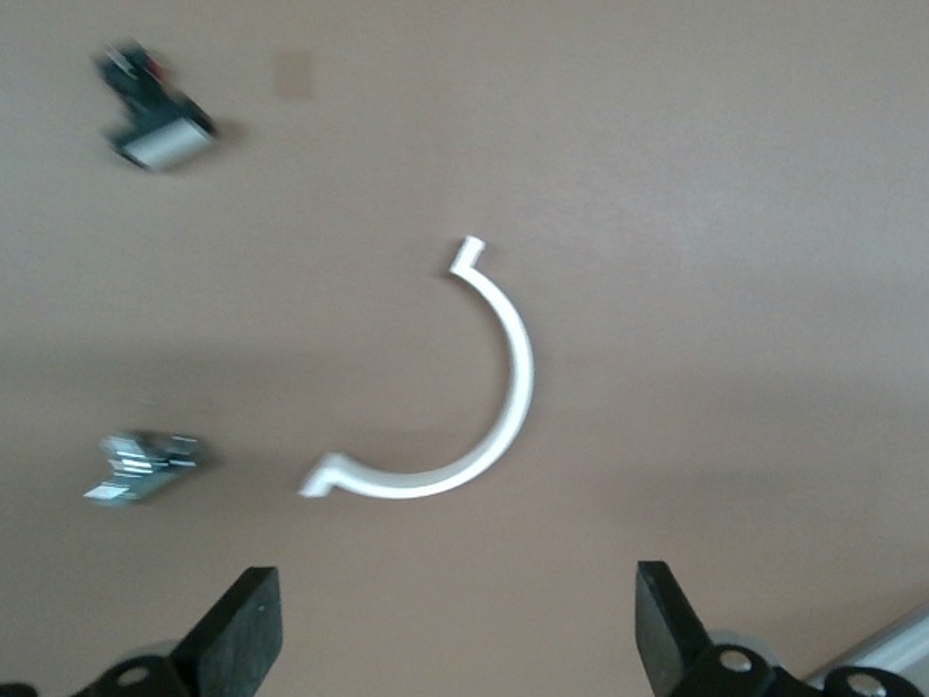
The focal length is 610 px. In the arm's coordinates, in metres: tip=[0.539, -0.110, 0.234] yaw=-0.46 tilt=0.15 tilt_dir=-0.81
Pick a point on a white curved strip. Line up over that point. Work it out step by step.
White curved strip: pixel (343, 471)
Where the gripper would land: (432, 393)
Gap right in the picture ≈ -0.059 m
Gap up in the picture ≈ -0.044 m
Picture right, in the arm's axes = (cos(yaw), sin(yaw)) = (cos(-0.46), sin(-0.46)) = (0.896, -0.444)
Picture up, in the arm's axes = (-sin(yaw), cos(yaw)) = (0.444, 0.896)
Move = gap right · picture right + gap up · picture up = -0.059 · (0.896, -0.444) + (-0.044) · (0.444, 0.896) = (-0.072, -0.013) m
Goal = tip + move = (0.539, -0.110) + (-0.072, -0.013) = (0.467, -0.123) m
Distance to move = √((-0.072)² + (-0.013)²) = 0.073 m
Already lined up (within 0.02 m)? 0.073 ≥ 0.02, so no
